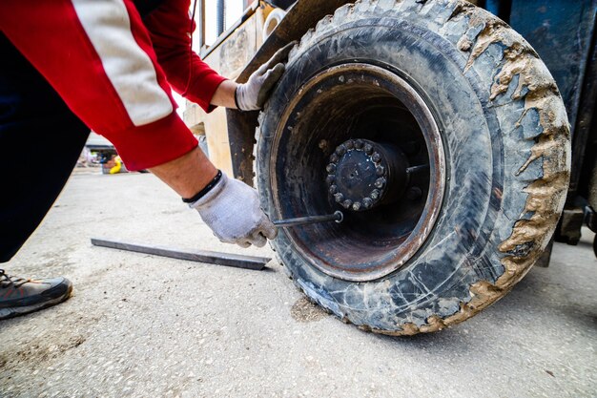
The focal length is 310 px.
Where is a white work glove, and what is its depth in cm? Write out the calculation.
Location: (235, 214)
Edges: (207, 192), (273, 238)
Apparent size = sqrt((273 - 207)^2 + (238 - 192)^2) = 80 px
Real size: about 15.7 cm
Distance = focal length * real size / apparent size = 310 * 15.7 / 80 = 60.8 cm
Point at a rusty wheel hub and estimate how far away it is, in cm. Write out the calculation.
Location: (359, 170)
Edges: (353, 63), (364, 281)
Apparent size = sqrt((364 - 353)^2 + (281 - 63)^2) = 218 px
Real size: about 51.9 cm
Distance = focal length * real size / apparent size = 310 * 51.9 / 218 = 73.8 cm
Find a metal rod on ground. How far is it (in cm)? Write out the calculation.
Location: (189, 255)
Edges: (92, 241), (267, 262)
Apparent size = sqrt((267 - 92)^2 + (262 - 241)^2) = 176 px
Real size: about 54.3 cm
Distance = focal length * real size / apparent size = 310 * 54.3 / 176 = 95.6 cm
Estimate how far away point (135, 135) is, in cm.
44.3
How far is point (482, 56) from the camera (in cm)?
48.5
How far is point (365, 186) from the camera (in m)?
0.704
